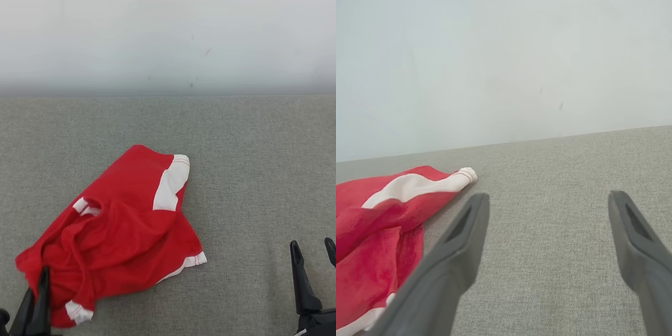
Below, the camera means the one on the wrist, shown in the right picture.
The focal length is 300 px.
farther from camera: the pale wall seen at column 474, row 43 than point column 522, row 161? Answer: Yes
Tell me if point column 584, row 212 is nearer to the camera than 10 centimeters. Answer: No
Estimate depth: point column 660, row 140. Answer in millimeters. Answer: 341 millimeters
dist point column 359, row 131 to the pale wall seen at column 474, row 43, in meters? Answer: 0.352 meters
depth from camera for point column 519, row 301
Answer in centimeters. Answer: 19.2 centimeters
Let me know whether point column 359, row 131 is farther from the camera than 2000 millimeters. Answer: No
